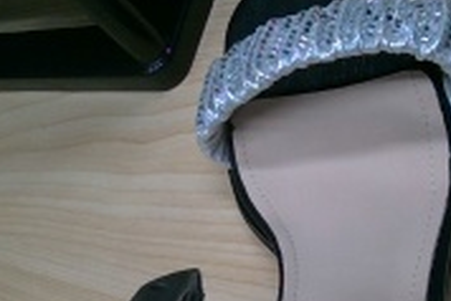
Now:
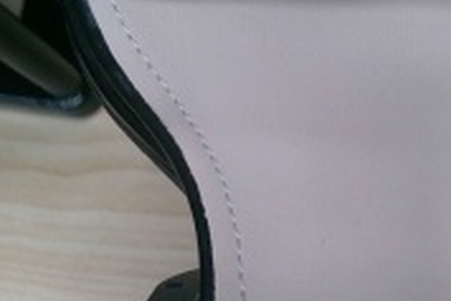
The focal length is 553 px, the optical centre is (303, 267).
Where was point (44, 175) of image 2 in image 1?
[124, 145]
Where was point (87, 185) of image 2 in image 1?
[158, 151]
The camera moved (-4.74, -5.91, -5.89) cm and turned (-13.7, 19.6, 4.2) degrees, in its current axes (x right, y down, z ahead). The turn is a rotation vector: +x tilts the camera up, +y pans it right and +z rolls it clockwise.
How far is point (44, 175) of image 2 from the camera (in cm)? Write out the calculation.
In image 1: (124, 145)
Lens distortion: small
Corrected for the turn = (124, 145) rotated by (13.7, -19.6, -4.2) degrees = (-174, -24)
Shift in x = -174 - 44 = -218 px
Pixels from centre = -174 - 303 = -477 px
Depth = (focal length · move right - pixels from centre · move ahead) / shift = (553 · (-4.74) - (-477) · (-5.89)) / (-218) = (-2621.22 - 2809.53) / (-218) = -5430.75 / (-218) = 24.9 cm
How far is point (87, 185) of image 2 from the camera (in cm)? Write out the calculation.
In image 1: (158, 151)
Lens distortion: small
Corrected for the turn = (158, 151) rotated by (13.7, -19.6, -4.2) degrees = (-119, -13)
Shift in x = -119 - 87 = -206 px
Pixels from centre = -119 - 303 = -422 px
Depth = (focal length · move right - pixels from centre · move ahead) / shift = (553 · (-4.74) - (-422) · (-5.89)) / (-206) = (-2621.22 - 2485.58) / (-206) = -5106.8 / (-206) = 24.8 cm
